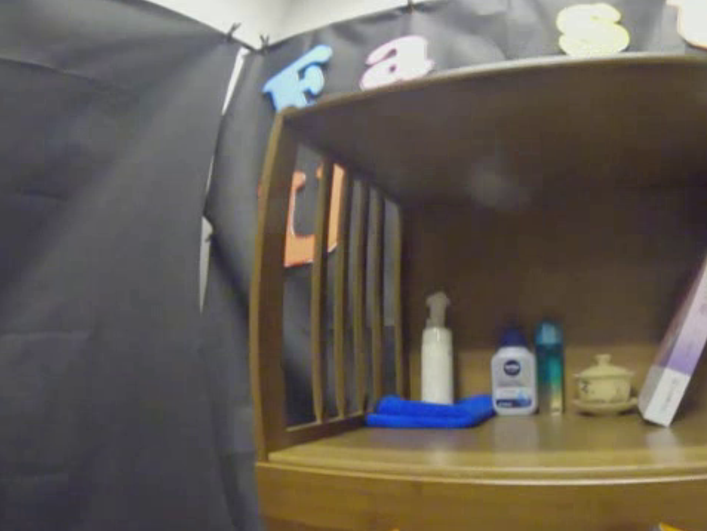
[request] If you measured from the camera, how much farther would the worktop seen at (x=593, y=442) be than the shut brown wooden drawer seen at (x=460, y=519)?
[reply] approximately 2.3 inches
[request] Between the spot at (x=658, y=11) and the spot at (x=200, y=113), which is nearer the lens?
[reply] the spot at (x=658, y=11)
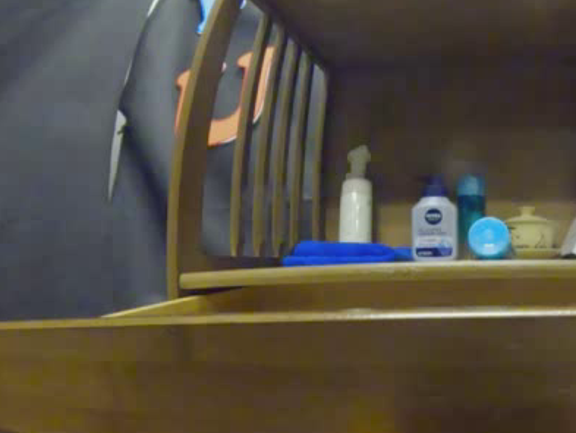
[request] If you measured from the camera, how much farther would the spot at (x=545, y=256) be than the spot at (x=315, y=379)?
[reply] approximately 15.1 inches
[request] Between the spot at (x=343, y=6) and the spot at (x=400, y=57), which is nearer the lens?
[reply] the spot at (x=343, y=6)
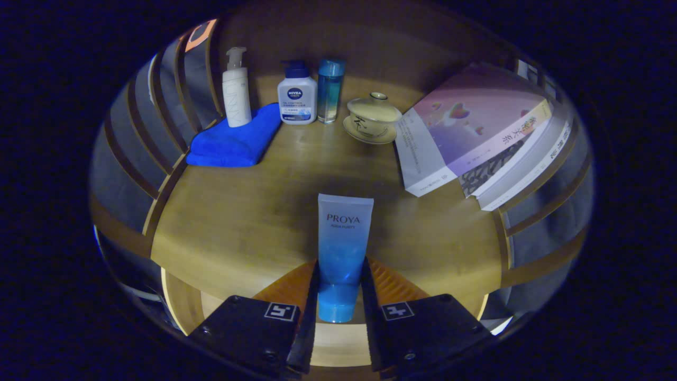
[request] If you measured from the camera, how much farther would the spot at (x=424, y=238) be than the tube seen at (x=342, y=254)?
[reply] approximately 2.3 inches
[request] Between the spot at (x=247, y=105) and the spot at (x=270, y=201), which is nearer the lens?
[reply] the spot at (x=270, y=201)
